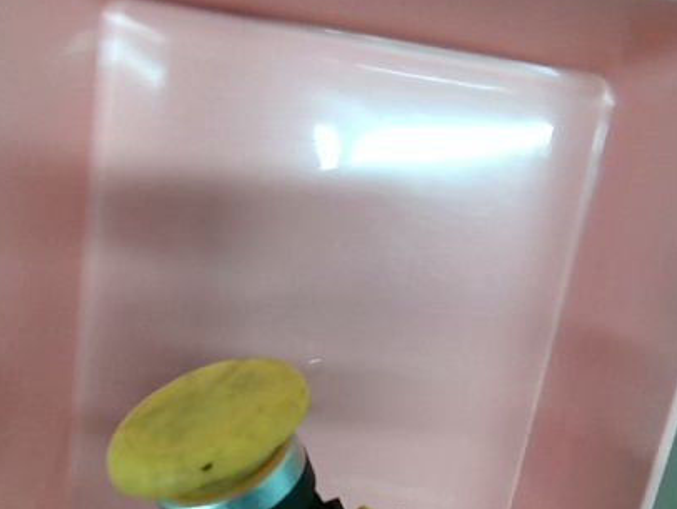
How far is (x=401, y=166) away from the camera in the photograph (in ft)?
0.93

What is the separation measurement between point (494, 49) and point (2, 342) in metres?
0.22

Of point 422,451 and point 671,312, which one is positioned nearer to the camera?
point 671,312

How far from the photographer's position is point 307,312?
0.30 m

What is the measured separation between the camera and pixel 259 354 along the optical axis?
300 mm

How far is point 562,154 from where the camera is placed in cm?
28.1

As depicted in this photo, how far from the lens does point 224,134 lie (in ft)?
0.93

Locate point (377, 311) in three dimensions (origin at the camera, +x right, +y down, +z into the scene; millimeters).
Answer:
(18, 26, 294)

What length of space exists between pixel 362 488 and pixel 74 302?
16.2cm

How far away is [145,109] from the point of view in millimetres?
284

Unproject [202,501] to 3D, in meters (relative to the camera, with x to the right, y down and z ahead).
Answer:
(-0.024, 0.044, 0.111)

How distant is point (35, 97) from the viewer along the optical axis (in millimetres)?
241

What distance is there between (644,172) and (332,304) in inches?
5.47

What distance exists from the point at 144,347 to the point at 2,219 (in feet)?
0.31

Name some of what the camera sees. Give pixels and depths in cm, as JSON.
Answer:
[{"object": "button", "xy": [210, 431], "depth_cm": 11.5}]

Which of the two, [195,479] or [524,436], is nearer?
[195,479]

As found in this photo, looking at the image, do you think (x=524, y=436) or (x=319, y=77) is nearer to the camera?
(x=319, y=77)

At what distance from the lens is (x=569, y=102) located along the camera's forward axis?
0.911 ft
